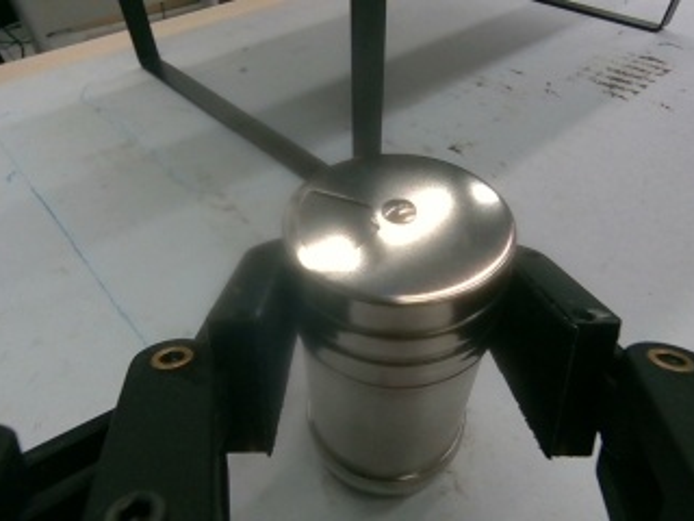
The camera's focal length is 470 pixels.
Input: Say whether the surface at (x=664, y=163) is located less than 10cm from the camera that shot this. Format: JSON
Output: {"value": false}
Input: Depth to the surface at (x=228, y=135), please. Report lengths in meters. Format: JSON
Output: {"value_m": 0.250}
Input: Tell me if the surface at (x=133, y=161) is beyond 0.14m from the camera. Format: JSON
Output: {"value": true}
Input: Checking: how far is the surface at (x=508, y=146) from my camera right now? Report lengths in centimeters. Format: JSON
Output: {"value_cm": 24.0}
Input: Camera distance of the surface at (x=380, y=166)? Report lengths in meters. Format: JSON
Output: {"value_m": 0.079}
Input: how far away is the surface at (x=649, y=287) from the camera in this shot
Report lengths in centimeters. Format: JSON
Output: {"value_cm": 17.5}
